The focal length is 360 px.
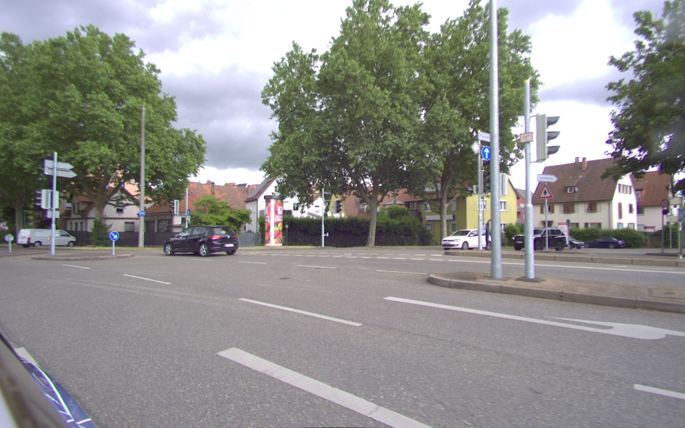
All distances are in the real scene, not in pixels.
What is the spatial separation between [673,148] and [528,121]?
1702 cm

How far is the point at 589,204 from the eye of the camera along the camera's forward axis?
5155 centimetres

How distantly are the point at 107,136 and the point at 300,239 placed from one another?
20.2 meters

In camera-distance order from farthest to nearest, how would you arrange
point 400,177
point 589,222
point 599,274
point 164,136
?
point 589,222, point 164,136, point 400,177, point 599,274

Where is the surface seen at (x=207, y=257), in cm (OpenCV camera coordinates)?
(-577, 195, 1584)

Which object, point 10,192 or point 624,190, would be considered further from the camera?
point 624,190

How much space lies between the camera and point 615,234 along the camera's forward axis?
4675 cm

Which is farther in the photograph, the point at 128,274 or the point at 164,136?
the point at 164,136

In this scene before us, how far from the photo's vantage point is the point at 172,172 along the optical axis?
34004 mm

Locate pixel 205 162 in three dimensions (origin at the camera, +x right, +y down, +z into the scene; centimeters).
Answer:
(-1496, -559, 4049)

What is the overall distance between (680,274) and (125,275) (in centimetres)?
1455

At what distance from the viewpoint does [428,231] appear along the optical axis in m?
40.6

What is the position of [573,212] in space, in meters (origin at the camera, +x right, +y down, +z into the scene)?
(35.32, -0.03, 53.25)

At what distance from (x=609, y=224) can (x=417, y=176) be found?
35.6 metres

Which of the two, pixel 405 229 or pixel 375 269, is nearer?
pixel 375 269

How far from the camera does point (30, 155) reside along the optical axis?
26672 millimetres

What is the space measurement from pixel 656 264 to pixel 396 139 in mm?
16212

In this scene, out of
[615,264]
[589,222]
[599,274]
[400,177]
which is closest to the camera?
[599,274]

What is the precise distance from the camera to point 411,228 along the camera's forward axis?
38.9 meters

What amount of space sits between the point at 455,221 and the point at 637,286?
40.3 meters

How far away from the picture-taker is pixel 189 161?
3421 cm

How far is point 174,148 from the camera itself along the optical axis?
113 feet

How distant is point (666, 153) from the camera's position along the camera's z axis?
18811 mm
